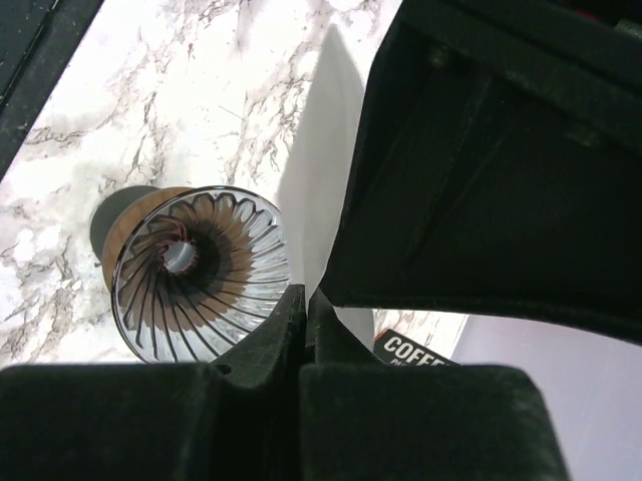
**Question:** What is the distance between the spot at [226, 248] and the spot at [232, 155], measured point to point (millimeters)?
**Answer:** 178

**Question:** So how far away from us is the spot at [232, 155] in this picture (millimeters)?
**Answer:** 419

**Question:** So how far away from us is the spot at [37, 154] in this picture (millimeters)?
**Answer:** 320

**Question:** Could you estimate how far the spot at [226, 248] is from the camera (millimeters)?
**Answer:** 272

